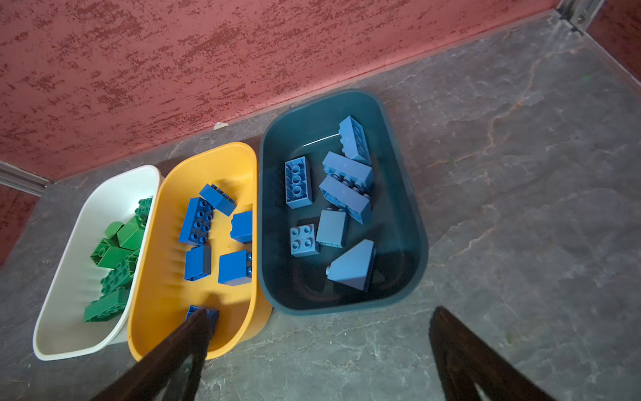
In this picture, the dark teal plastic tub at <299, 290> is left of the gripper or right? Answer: Left.
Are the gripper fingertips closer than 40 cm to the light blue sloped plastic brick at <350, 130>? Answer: Yes.
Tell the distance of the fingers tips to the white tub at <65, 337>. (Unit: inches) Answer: 16.4 in.
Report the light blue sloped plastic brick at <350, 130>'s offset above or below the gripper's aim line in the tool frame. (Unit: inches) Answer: Up by 1.0 in.
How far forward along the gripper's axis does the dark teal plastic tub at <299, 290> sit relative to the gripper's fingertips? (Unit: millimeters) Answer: 129 mm.
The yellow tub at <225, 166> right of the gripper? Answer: No.
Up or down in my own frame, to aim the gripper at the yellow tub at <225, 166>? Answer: Down.
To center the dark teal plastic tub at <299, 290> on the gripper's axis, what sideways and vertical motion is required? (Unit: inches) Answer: Left by 0.7 in / down by 5.0 in.
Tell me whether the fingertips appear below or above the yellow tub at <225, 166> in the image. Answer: Below.
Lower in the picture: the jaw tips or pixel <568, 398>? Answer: Pixel <568, 398>.
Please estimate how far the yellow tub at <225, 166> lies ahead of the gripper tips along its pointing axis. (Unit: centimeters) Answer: 27.5 cm.
